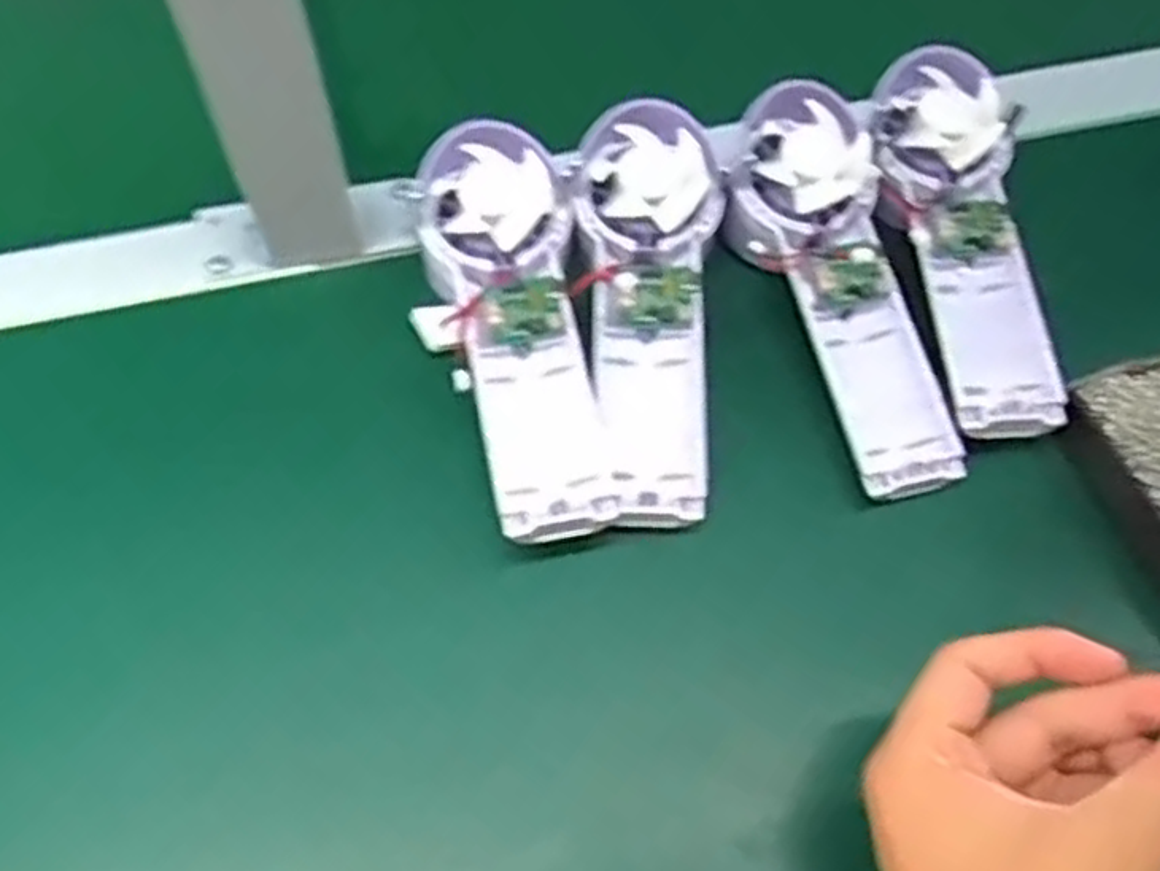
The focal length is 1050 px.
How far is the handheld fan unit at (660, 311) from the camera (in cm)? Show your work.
Edge pixels: (650, 98), (650, 526)
Actual size ≈ 17.6 cm
Size in pixels = 526 - 98 = 428 px
Distance from the camera = focal length × actual size / size in pixels = 1050 × 17.6 / 428 = 43.2 cm
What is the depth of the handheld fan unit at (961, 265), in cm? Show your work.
Edge pixels: (931, 44), (996, 439)
Actual size ≈ 17.1 cm
Size in pixels = √((996 - 931)² + (439 - 44)²) = 400 px
Distance from the camera = focal length × actual size / size in pixels = 1050 × 17.1 / 400 = 44.9 cm
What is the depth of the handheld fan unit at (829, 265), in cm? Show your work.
Edge pixels: (768, 88), (892, 500)
Actual size ≈ 18.0 cm
Size in pixels = √((892 - 768)² + (500 - 88)²) = 430 px
Distance from the camera = focal length × actual size / size in pixels = 1050 × 18.0 / 430 = 44.0 cm
